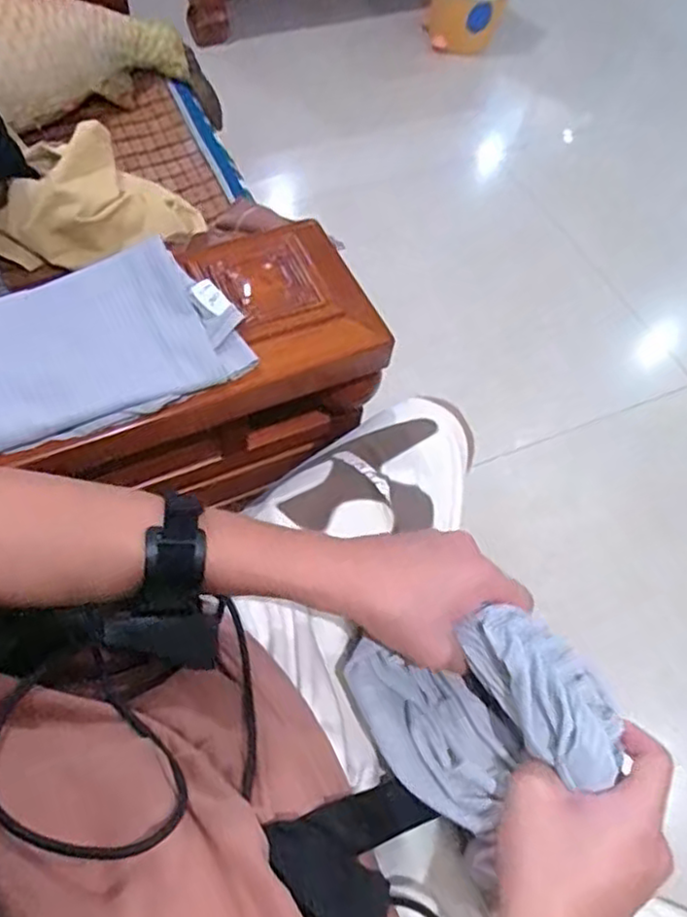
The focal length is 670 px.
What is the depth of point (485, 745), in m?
0.380
